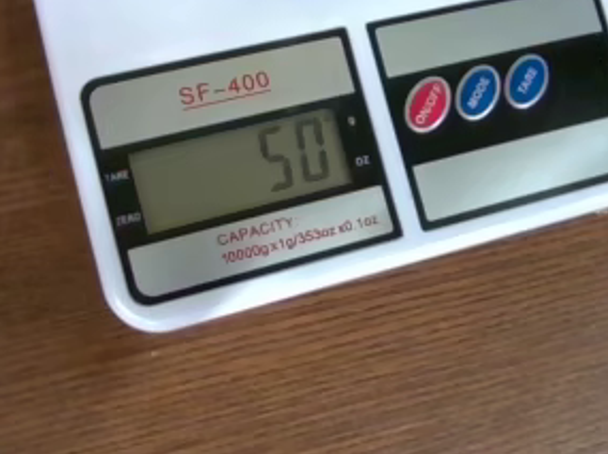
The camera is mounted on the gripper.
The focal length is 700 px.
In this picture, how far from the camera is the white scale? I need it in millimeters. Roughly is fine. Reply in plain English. From the lens, the white scale is about 179 mm away.
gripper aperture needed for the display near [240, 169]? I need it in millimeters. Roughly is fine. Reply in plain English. A grasp on the display near [240, 169] requires a jaw opening of about 20 mm.
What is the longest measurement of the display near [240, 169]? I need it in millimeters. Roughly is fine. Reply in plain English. In the real world, the longest dimension of the display near [240, 169] is about 52 mm.
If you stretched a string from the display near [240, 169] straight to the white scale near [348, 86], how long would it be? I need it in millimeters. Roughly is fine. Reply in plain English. The vector from the display near [240, 169] to the white scale near [348, 86] has a length of 35 mm.
